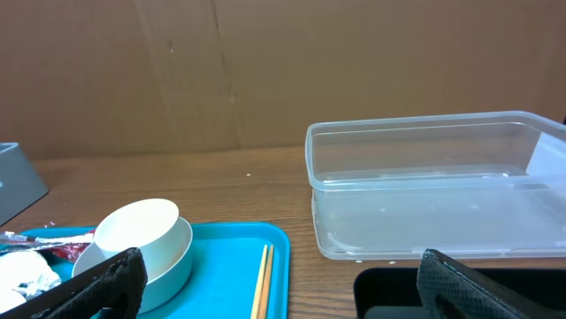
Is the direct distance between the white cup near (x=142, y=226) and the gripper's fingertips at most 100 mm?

Nope

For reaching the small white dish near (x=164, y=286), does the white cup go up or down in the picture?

Down

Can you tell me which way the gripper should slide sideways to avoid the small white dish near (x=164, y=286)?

Right

